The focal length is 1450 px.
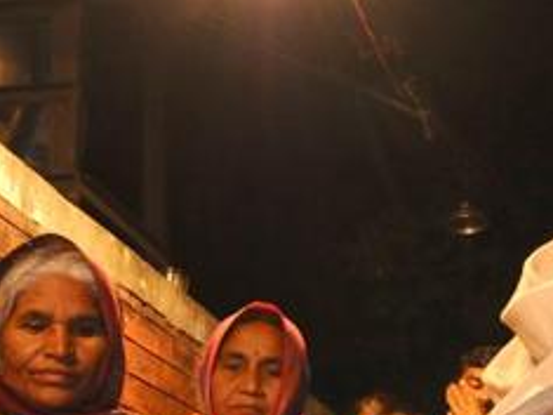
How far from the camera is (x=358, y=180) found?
18.0m

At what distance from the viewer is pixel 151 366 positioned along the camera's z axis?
751 centimetres

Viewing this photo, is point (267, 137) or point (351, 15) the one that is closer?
point (351, 15)

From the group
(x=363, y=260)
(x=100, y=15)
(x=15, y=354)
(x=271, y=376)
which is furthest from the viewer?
(x=363, y=260)

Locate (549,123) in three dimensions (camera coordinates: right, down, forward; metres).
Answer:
(2.71, -0.83, 14.26)

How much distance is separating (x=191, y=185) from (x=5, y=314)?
1328 cm

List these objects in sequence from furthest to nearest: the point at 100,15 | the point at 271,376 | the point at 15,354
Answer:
1. the point at 100,15
2. the point at 271,376
3. the point at 15,354

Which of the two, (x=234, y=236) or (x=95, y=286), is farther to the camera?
(x=234, y=236)

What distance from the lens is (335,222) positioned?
18792mm

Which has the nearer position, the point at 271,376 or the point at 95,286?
the point at 95,286

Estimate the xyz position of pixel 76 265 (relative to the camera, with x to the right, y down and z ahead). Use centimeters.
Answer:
(-58, 17, 423)

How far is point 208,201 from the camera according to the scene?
17895 mm

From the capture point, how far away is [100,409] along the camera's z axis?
4103 mm

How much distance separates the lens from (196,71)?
609 inches

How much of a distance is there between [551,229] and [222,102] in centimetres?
395

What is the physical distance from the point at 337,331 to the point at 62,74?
11.1 meters

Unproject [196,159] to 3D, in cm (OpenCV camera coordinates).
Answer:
(-93, -56, 1704)

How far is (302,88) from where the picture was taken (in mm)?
16265

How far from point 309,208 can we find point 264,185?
0.80 m

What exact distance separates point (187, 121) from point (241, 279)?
3.04 metres

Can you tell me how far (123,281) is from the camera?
724 cm

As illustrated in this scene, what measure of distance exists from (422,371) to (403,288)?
185 centimetres

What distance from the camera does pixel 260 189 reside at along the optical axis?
720 inches
